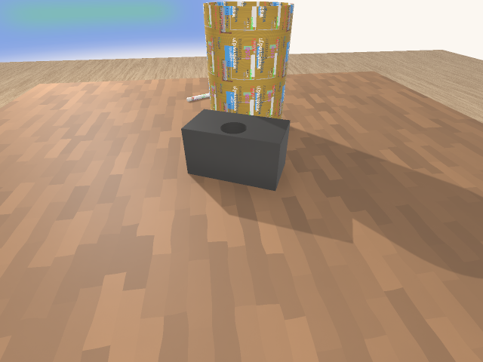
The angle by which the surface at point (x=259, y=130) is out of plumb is 90 deg.
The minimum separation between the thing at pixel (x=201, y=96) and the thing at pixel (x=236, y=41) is 0.125 meters.
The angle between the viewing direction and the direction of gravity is 53 deg.
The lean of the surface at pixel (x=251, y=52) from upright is 0 deg.
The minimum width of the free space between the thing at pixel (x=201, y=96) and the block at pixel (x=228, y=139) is 0.233 meters.
